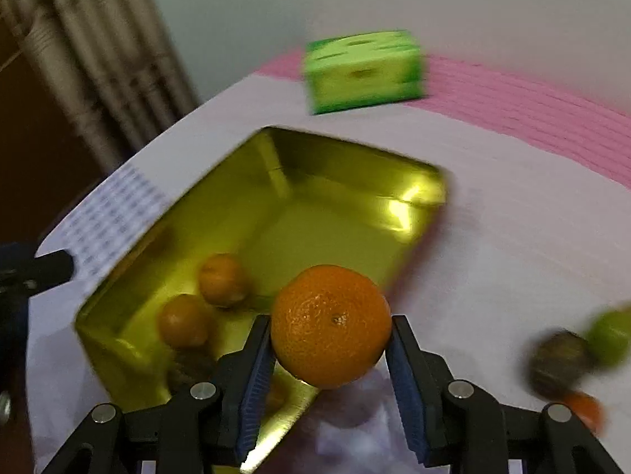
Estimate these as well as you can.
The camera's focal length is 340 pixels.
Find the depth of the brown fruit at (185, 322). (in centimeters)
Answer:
20.2 cm
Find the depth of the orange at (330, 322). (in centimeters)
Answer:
10.0 cm
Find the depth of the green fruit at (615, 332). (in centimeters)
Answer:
13.3 cm
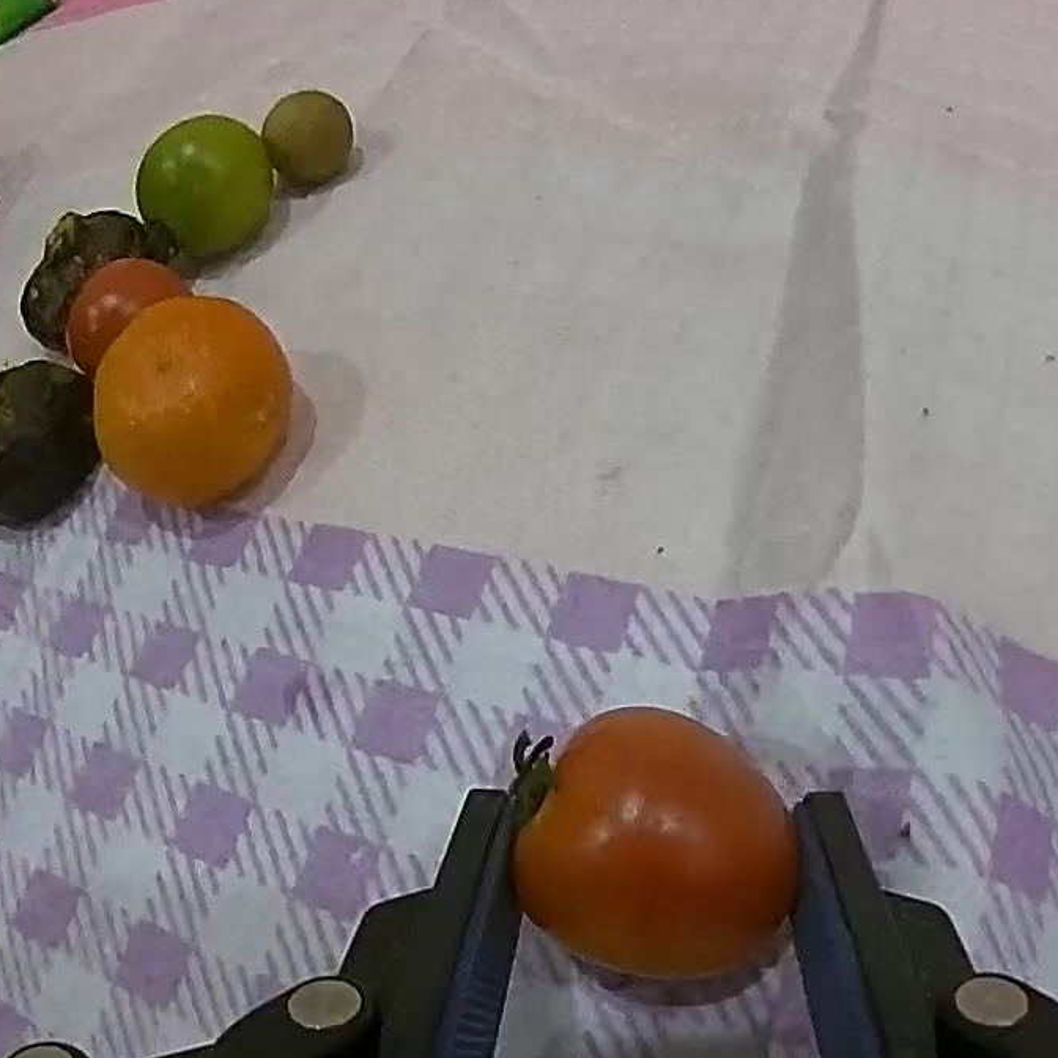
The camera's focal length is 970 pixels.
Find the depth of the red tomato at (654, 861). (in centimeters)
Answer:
10.0 cm
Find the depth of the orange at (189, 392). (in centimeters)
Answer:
15.8 cm
